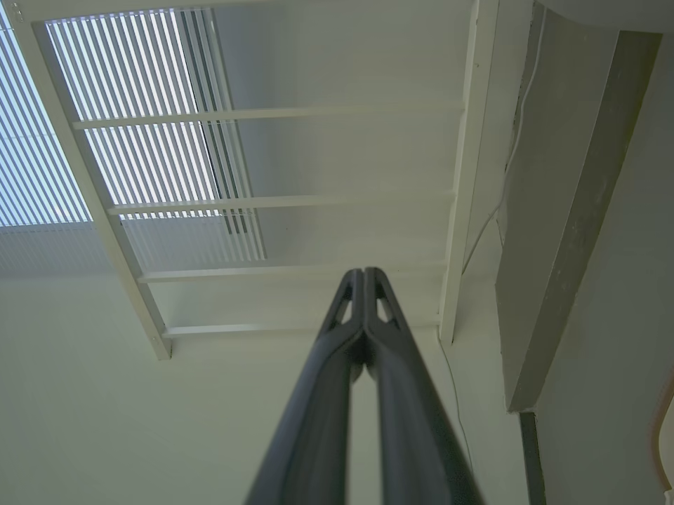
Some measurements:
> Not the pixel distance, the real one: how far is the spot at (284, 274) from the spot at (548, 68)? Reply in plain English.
77.5 cm
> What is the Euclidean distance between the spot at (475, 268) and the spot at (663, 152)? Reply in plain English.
58.6 cm
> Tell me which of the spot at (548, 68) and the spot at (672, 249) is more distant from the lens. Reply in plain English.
That would be the spot at (548, 68).
